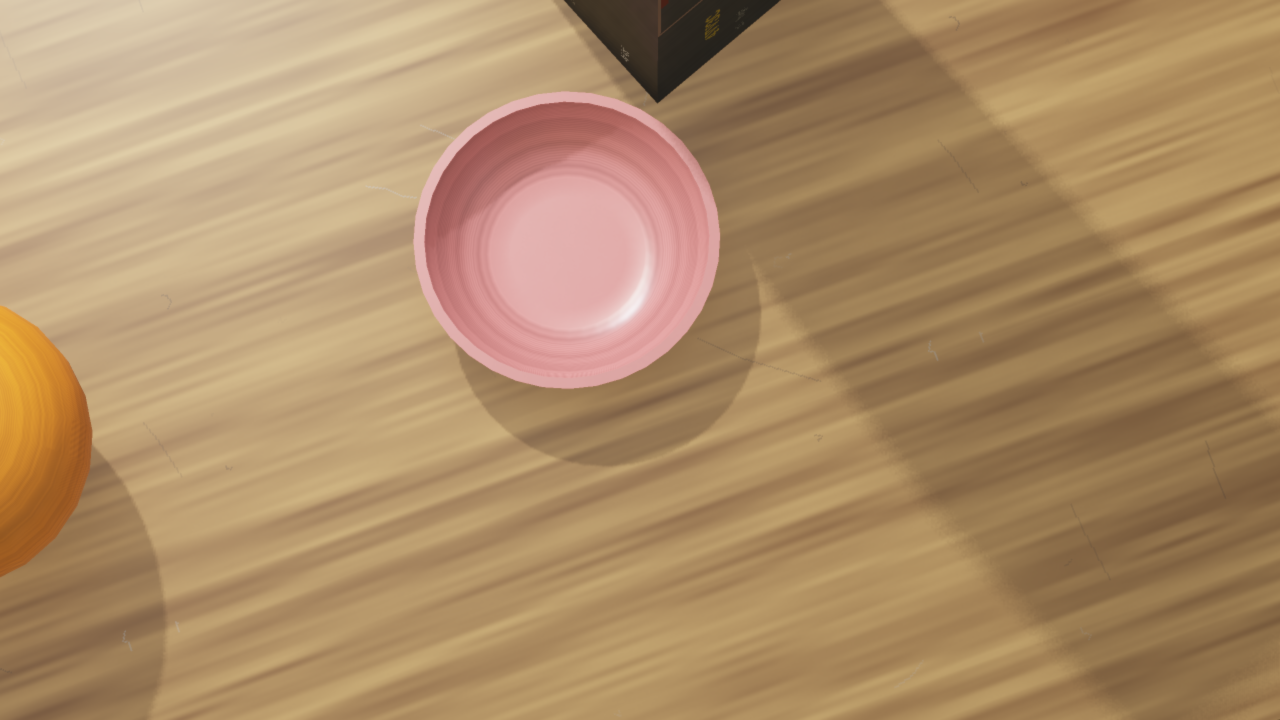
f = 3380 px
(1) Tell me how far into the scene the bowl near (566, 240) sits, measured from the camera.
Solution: 96.2 cm
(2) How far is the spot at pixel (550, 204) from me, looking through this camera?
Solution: 96.4 cm
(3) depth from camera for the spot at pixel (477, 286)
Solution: 95.8 cm
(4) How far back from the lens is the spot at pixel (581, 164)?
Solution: 96.6 cm
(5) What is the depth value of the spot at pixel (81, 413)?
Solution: 91.1 cm
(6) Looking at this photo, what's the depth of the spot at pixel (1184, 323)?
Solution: 96.1 cm
